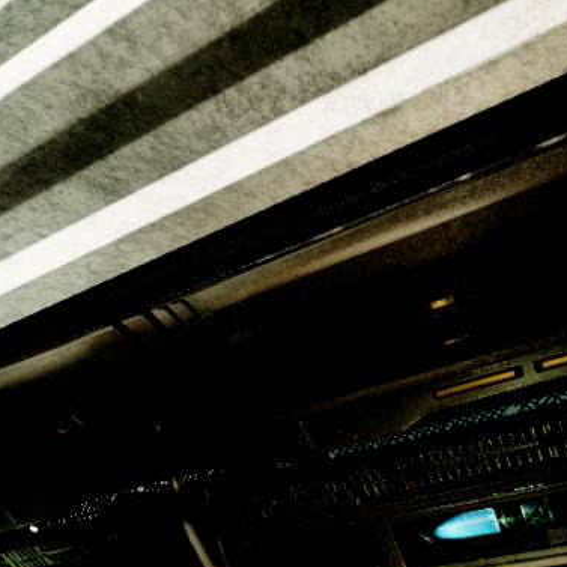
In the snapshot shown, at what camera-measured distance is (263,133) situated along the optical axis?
96cm

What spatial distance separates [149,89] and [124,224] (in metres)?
0.34

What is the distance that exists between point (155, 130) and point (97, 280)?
1.60 feet

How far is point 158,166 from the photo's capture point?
1.01m

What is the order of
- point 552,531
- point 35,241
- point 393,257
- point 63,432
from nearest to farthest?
point 35,241, point 393,257, point 63,432, point 552,531

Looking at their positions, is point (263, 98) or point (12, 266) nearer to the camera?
point (263, 98)

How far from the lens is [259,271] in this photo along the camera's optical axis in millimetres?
2326

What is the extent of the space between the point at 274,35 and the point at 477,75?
370 millimetres

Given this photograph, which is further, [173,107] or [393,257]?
[393,257]

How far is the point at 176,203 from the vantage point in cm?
109

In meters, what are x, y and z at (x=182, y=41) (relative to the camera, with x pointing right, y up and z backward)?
(-0.15, 0.37, -0.83)

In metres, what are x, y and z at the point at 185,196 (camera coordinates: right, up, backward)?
(-0.20, 0.18, -1.07)

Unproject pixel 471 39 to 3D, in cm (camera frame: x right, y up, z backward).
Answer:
(32, 40, -85)

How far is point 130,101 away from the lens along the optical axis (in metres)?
0.90

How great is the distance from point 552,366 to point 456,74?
302 cm

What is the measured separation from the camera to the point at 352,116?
0.95 meters

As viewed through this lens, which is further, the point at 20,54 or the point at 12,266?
the point at 12,266

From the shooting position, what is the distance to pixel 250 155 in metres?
1.00

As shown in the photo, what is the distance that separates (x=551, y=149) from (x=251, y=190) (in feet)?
4.51

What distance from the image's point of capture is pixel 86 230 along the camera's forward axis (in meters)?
1.13

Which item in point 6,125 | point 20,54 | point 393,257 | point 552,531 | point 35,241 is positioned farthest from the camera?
point 552,531

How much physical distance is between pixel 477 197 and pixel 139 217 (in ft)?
4.91

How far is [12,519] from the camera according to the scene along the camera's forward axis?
16.7ft
